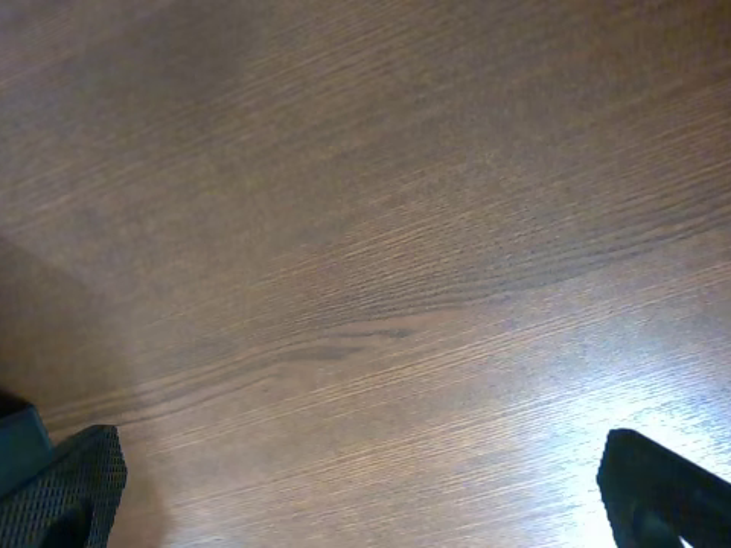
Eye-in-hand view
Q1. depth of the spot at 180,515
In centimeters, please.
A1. approximately 37.9 cm

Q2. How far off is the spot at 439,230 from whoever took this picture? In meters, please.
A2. approximately 0.339 m

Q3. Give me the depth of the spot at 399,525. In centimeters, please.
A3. approximately 36.0 cm

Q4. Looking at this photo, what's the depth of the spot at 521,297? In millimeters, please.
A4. approximately 337 mm

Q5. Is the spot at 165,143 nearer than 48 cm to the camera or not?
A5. yes

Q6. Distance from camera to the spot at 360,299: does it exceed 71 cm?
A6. no

